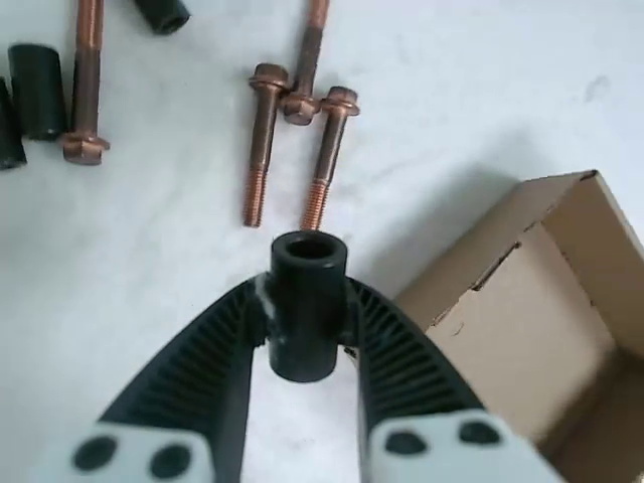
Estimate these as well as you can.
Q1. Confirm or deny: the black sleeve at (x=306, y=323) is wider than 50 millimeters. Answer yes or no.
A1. No.

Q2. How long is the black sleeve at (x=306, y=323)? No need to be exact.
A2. 41 millimeters.

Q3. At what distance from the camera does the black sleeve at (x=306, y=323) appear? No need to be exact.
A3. 115 millimeters.

